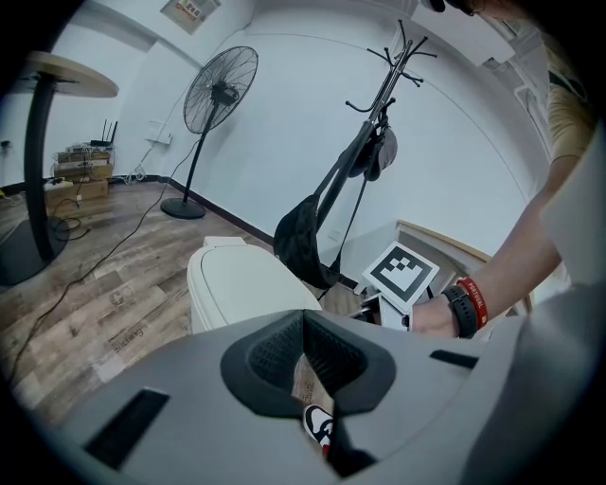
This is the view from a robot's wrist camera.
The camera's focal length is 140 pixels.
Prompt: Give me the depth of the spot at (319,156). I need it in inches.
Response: 45.3in from the camera.

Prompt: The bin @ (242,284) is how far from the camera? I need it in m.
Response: The camera is 0.252m from the bin @ (242,284).

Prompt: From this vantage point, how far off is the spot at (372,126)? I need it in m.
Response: That's 0.511m.

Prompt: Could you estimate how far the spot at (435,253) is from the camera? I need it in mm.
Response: Its depth is about 830mm.

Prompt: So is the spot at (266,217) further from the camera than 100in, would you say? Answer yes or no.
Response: No

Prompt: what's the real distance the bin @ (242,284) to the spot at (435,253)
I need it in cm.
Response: Close to 121.5cm.

